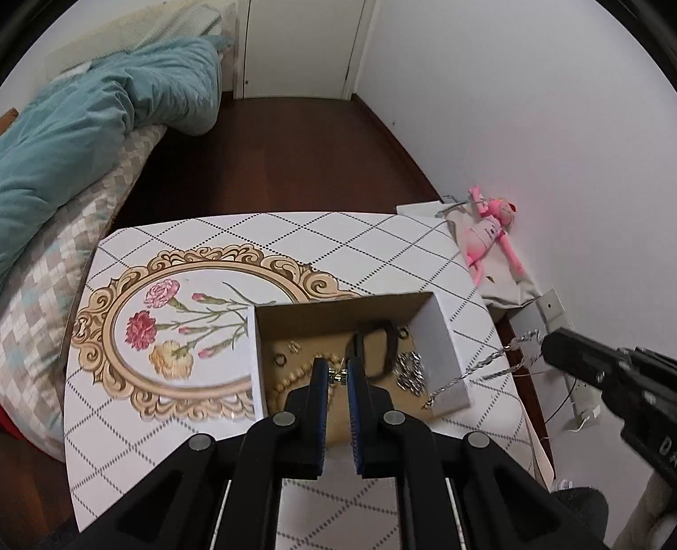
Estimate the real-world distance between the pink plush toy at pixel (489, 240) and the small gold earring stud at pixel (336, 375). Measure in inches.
Roughly 28.2 inches.
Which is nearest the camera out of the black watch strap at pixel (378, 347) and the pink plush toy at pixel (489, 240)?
The black watch strap is closest.
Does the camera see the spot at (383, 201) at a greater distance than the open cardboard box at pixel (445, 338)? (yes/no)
yes
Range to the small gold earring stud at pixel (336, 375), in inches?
About 10.2 inches from the camera.
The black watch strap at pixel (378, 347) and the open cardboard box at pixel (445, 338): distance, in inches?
Best guess: 3.1 inches.
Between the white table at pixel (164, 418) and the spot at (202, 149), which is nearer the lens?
The white table at pixel (164, 418) is closer.
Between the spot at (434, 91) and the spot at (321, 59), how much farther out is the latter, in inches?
About 22.8 inches.
